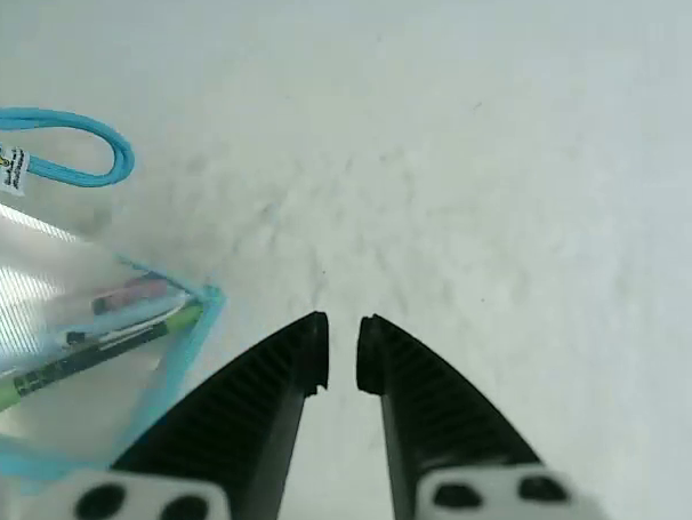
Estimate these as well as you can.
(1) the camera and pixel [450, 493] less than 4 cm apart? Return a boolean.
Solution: False
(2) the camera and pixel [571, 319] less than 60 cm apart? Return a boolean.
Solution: True
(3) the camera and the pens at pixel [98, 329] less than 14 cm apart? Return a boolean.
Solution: False
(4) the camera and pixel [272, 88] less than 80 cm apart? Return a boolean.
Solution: True
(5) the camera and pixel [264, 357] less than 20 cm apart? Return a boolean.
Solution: True
